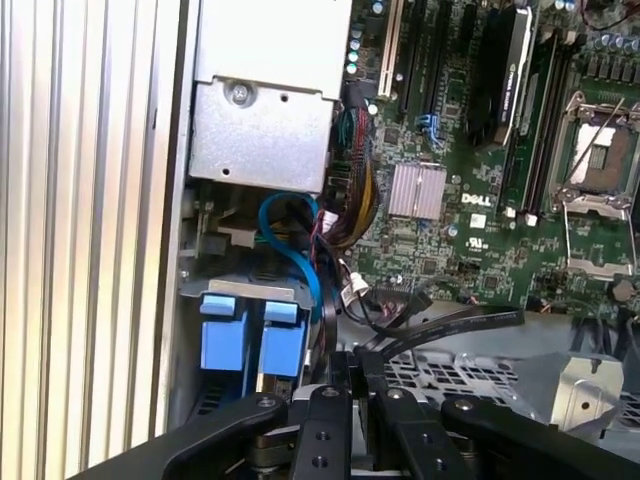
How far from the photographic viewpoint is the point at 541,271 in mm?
352

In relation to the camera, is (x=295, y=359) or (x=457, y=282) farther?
(x=457, y=282)

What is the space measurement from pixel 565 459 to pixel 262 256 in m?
0.207

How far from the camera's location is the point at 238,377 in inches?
13.14

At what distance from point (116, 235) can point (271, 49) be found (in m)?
0.243

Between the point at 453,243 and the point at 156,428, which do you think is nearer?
the point at 156,428

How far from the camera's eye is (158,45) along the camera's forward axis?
0.325 m

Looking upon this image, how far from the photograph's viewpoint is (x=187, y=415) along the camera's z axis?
0.876ft

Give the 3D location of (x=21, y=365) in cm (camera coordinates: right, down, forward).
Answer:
(-27.1, 11.0, 35.3)

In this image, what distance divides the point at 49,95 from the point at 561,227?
0.448 metres

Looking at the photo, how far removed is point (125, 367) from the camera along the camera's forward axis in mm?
360

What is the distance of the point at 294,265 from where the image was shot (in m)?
0.259

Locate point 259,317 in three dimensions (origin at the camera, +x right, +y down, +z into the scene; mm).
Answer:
(-34, 41, 220)

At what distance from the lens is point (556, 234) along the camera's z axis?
346mm

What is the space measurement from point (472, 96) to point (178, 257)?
24.8 cm

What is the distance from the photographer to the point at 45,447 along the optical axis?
0.367 metres

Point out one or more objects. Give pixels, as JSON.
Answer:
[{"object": "blue wire", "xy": [289, 250]}, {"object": "flat black wire", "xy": [451, 323]}]

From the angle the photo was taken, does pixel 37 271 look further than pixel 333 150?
Yes
